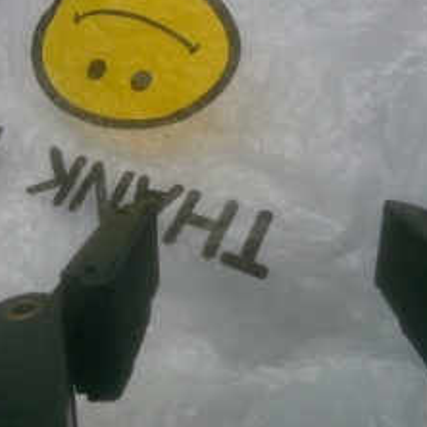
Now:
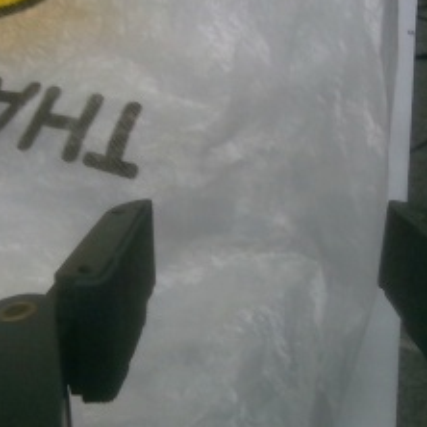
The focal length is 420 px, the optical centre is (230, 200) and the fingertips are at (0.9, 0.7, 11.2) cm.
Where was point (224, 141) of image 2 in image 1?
[346, 252]
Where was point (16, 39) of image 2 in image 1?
[163, 146]
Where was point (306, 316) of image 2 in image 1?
out of view
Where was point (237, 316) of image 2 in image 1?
[361, 424]
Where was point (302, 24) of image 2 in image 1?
[422, 155]
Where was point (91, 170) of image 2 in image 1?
[226, 268]
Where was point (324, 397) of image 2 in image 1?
out of view
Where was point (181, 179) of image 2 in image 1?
[305, 283]
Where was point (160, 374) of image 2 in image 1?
out of view
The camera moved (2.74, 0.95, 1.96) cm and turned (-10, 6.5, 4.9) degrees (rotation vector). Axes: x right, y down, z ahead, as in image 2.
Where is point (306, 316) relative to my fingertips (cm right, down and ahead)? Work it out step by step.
Same point in image 1: out of view, so can't triangulate
Depth: about 15.3 cm
Right of the camera = (x - centre x) * depth / focal length = (306 - 230) * 15.3 / 420 = 2.8 cm
Down from the camera = (y - centre y) * depth / focal length = (316 - 200) * 15.3 / 420 = 4.2 cm
From the fingertips = (right, down, depth) - fingertips = (2.8, 4.2, 15.3) - (0.9, 0.7, 11.2) = (1.9, 3.5, 4.1) cm
Would closing now pinch that exact spot? no
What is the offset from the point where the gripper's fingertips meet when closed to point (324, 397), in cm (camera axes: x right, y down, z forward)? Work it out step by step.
Same point in image 1: out of view, so can't triangulate
Depth: about 14.4 cm
Right of the camera = (x - centre x) * depth / focal length = (324 - 230) * 14.4 / 420 = 3.2 cm
Down from the camera = (y - centre y) * depth / focal length = (397 - 200) * 14.4 / 420 = 6.8 cm
From the fingertips = (right, down, depth) - fingertips = (3.2, 6.8, 14.4) - (0.9, 0.7, 11.2) = (2.3, 6.1, 3.2) cm
Would closing now pinch that exact spot? no
